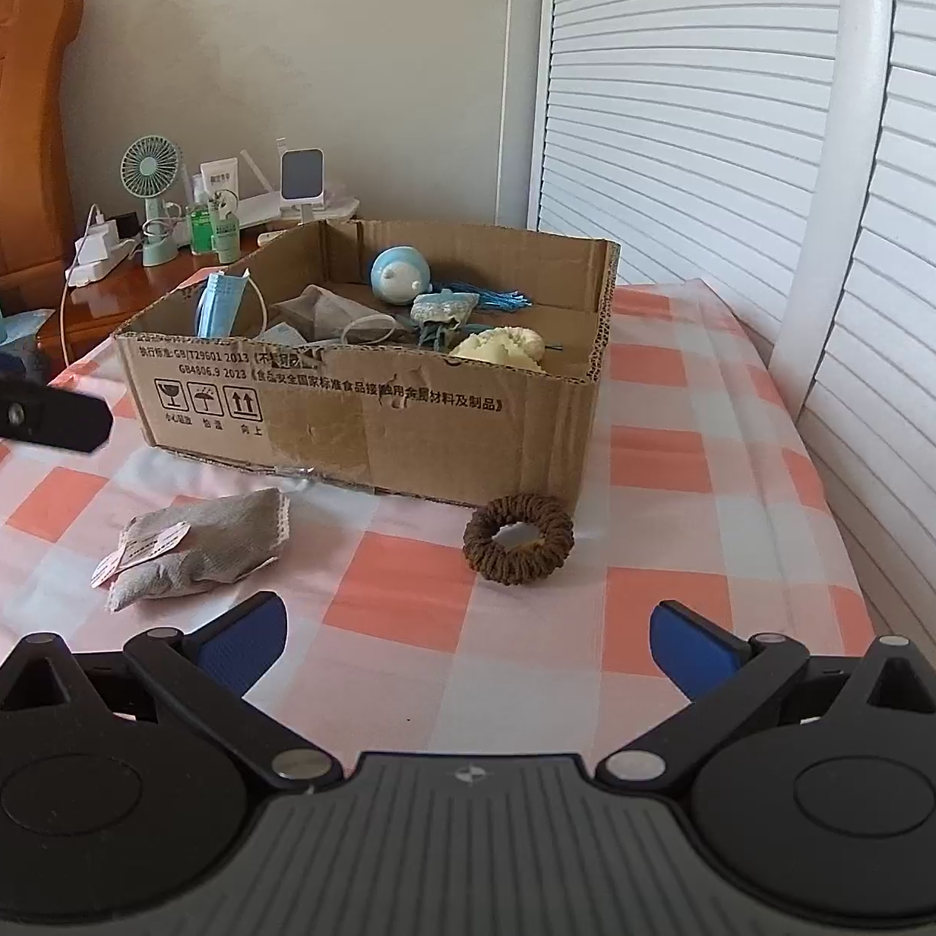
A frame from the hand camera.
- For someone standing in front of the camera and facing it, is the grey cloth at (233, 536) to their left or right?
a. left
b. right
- b. right
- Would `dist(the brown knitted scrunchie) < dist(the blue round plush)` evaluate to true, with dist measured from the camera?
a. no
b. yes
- b. yes
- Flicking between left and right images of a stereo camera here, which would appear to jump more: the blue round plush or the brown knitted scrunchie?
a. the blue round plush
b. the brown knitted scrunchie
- b. the brown knitted scrunchie
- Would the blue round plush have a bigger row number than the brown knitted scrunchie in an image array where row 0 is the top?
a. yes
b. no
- b. no
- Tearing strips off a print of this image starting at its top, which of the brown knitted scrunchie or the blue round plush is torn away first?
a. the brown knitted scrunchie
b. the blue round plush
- b. the blue round plush
